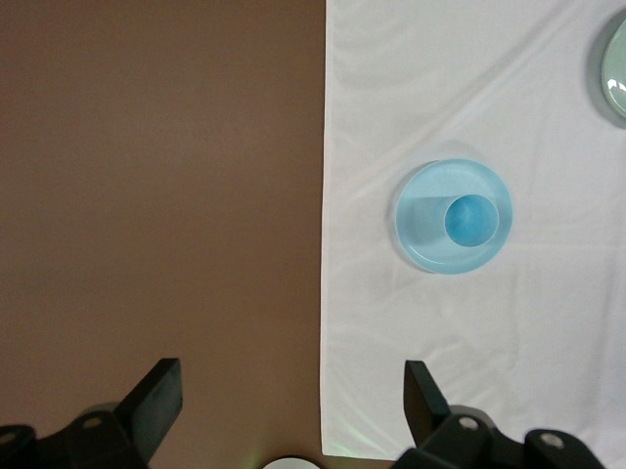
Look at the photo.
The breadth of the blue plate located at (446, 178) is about 18.7 centimetres.
